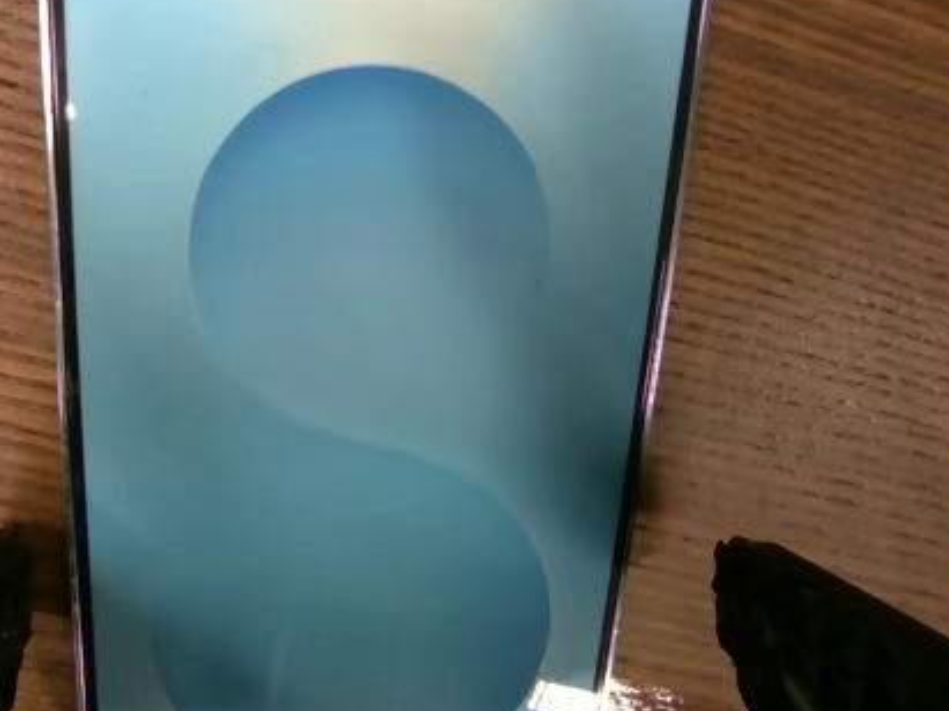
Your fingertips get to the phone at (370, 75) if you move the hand 0.1 centimeters to the left, 5.9 centimeters up and 1.6 centimeters forward.
